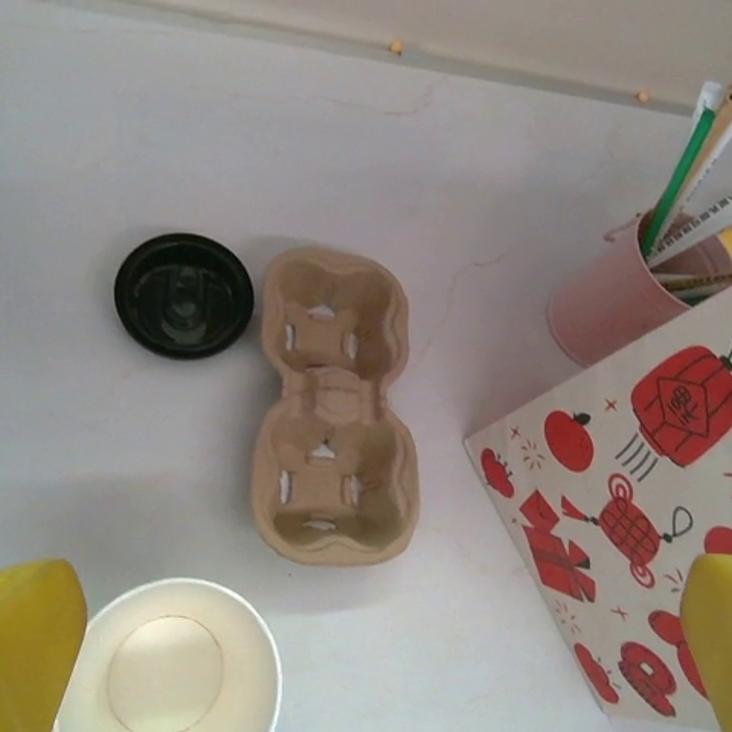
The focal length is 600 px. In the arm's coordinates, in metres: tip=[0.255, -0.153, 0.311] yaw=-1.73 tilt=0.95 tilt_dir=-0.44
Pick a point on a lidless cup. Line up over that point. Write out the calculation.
Lidless cup: pixel (170, 671)
Spot straight below the gripper: (203, 637)
Gap right in the picture ≈ -0.017 m
Gap up in the picture ≈ -0.017 m
Picture right, in the arm's axes = (cos(yaw), sin(yaw)) = (cos(-1.73), sin(-1.73)) = (-0.159, -0.987)
Picture up, in the arm's axes = (-sin(yaw), cos(yaw)) = (0.987, -0.159)
Move = gap right × picture right + gap up × picture up = -0.017 × (-0.159, -0.987) + (-0.017) × (0.987, -0.159) = (-0.014, 0.019) m
New position = tip + move = (0.255, -0.153) + (-0.014, 0.019) = (0.241, -0.134) m
Length of the move = √((-0.014)² + 0.019²) = 0.024 m
Lined up before the move (within 0.02 m)? 0.024 ≥ 0.02, so no
